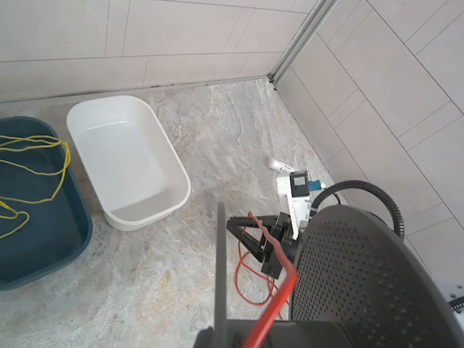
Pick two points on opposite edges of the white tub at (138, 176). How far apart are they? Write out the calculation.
Real size ≈ 16.3 cm
Edge pixels: (88, 175), (169, 140)
Size in pixels = √((169 − 88)² + (175 − 140)²) = 88 px
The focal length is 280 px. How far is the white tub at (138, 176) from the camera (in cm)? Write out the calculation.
Distance = focal length × real size ÷ size in pixels = 280 × 16.3 ÷ 88 = 51.9 cm
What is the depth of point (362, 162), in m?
0.799
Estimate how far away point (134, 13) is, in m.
0.535
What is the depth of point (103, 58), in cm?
58.4
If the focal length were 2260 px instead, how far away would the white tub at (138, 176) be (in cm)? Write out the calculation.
Distance = focal length × real size ÷ size in pixels = 2260 × 16.3 ÷ 88 = 418.6 cm
